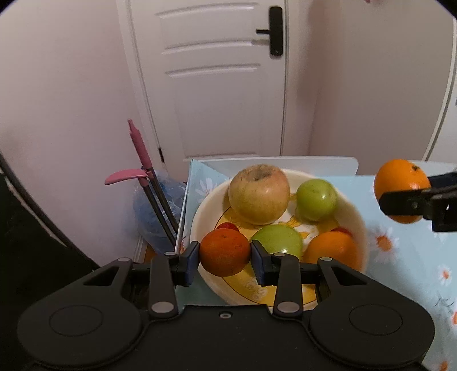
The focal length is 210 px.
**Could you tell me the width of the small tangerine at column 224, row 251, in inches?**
1.4in

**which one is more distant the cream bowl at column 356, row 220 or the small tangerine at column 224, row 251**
The cream bowl

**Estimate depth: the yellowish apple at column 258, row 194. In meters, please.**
0.221m

